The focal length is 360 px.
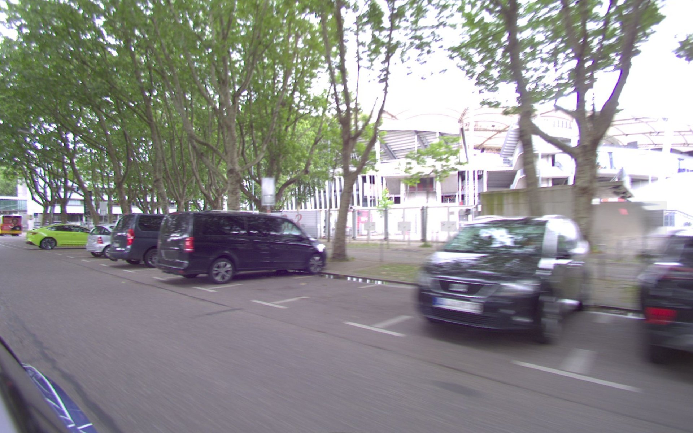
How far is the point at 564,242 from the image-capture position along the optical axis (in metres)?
6.70

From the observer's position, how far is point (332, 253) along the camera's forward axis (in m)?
14.0

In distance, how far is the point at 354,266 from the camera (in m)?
12.9

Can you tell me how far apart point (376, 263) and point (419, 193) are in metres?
65.1

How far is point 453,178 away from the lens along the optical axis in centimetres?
7120

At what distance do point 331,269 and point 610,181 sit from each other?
15.7 meters

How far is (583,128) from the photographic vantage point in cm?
1432

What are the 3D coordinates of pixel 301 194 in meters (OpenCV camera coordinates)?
(-8.61, -4.41, 79.10)

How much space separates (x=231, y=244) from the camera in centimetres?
958

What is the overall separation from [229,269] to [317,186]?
68.1 metres

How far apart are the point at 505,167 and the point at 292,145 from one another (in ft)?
207

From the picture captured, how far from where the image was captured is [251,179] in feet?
93.6

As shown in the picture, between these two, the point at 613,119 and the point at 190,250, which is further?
the point at 613,119

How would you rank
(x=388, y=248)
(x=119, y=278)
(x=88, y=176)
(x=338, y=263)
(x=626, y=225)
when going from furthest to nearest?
1. (x=88, y=176)
2. (x=626, y=225)
3. (x=388, y=248)
4. (x=338, y=263)
5. (x=119, y=278)

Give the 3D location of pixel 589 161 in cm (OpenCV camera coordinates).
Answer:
(977, -207, 1416)

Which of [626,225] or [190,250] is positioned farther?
[626,225]

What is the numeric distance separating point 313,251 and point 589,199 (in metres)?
11.1

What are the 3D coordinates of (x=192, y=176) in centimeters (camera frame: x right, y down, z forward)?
(-1590, -403, 3851)

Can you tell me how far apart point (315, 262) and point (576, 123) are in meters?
11.8

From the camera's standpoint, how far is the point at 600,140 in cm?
1415

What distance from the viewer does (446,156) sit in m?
17.9

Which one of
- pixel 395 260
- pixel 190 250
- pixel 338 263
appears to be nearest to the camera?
pixel 190 250

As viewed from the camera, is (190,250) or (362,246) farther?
(362,246)
